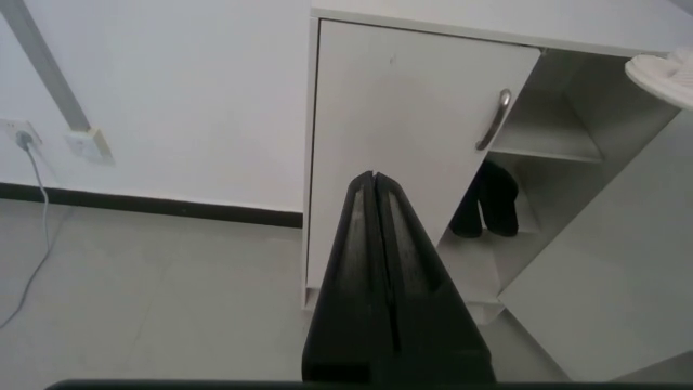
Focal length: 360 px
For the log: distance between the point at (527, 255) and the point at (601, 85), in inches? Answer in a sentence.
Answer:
In the real scene, the point at (527, 255) and the point at (601, 85) are separated by 12.1 in, point to point.
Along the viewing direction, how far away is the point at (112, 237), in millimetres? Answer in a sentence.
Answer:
In camera coordinates, the point at (112, 237) has a depth of 852 mm.
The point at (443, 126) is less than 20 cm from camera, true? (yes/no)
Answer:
No
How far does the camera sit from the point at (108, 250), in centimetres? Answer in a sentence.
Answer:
The distance from the camera to the point at (108, 250) is 83.2 cm.
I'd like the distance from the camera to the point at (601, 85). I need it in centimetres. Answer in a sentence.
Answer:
The camera sees the point at (601, 85) at a depth of 52.4 cm.
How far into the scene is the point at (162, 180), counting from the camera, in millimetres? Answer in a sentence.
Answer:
In camera coordinates, the point at (162, 180) has a depth of 822 mm.
